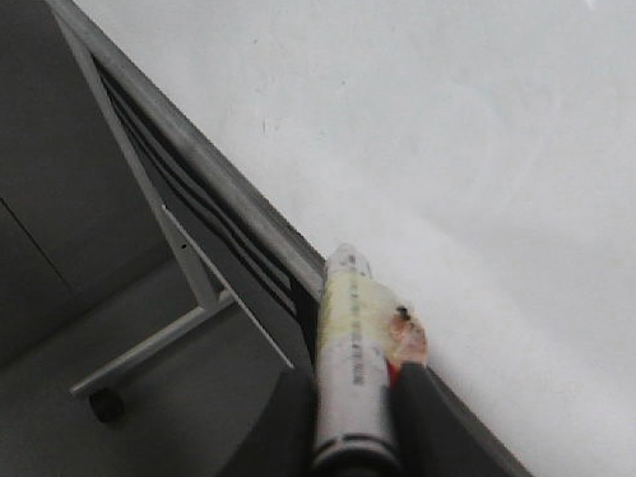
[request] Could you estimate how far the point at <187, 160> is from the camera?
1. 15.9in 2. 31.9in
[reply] 1. 15.9in
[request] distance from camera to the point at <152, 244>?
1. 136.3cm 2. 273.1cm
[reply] 1. 136.3cm
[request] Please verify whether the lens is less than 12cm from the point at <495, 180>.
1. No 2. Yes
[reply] 1. No
